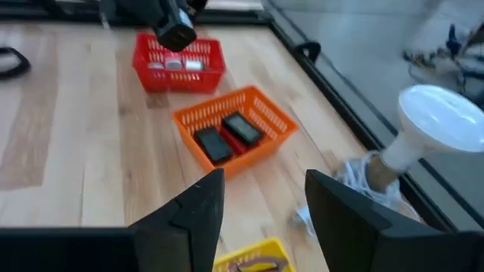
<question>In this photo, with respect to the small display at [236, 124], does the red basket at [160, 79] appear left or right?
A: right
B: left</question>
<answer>B: left</answer>
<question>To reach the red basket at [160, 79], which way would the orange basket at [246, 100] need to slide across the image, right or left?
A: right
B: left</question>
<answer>B: left</answer>
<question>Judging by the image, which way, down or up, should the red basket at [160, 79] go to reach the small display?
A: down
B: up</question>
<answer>A: down</answer>
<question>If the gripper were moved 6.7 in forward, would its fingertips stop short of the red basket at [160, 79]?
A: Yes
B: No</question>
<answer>A: Yes</answer>
